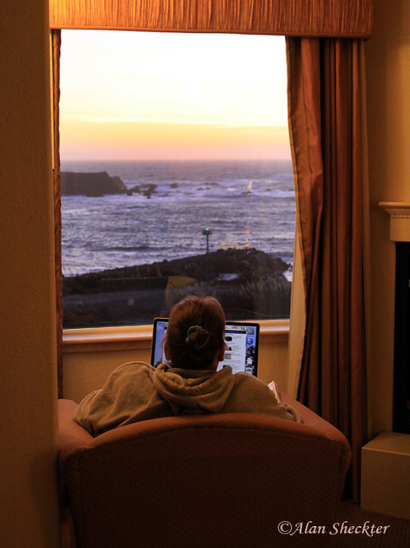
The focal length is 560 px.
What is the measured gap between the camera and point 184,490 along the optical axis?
1.43m

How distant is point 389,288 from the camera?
300 cm

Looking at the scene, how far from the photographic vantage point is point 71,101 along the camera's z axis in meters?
3.08

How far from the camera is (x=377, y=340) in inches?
119

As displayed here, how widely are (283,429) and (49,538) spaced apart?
684 millimetres

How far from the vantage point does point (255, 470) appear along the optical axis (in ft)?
4.72

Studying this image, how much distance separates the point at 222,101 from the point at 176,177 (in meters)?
0.52

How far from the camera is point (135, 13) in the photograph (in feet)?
8.64

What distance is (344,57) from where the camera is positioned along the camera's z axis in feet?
9.23

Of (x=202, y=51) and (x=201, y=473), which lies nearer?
(x=201, y=473)

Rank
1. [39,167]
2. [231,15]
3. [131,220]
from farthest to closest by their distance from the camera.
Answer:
[131,220] > [231,15] > [39,167]

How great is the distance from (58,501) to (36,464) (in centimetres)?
24

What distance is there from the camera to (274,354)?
10.3 ft

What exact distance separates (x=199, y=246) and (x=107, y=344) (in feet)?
2.54

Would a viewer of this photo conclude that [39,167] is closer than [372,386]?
Yes

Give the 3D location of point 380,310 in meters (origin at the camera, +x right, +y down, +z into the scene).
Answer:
(0.95, 0.20, 3.01)

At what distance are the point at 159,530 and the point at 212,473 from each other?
0.21 m

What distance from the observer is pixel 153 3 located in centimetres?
263

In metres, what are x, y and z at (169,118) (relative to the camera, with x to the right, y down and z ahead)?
(-0.20, -0.89, 3.19)

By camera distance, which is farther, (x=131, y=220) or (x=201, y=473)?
(x=131, y=220)

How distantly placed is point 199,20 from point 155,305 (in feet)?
4.98

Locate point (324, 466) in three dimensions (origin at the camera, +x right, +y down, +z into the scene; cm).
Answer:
(31, 50, 145)

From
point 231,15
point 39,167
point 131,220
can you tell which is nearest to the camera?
point 39,167
